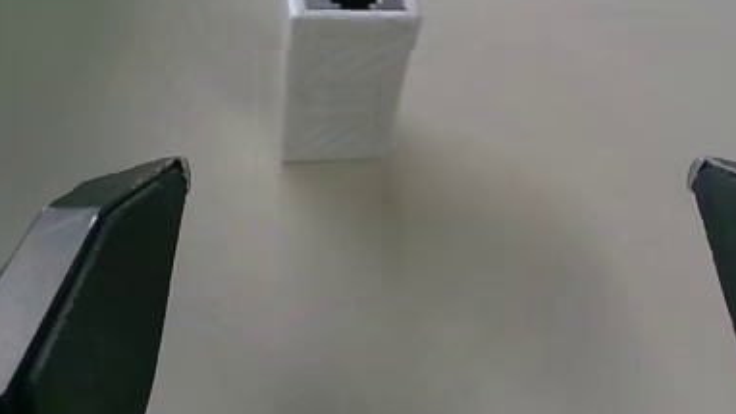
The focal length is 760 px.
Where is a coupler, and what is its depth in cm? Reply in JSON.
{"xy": [349, 52], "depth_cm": 11.9}
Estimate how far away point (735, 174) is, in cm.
9.3
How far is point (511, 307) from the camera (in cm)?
12.0
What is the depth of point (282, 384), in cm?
10.2
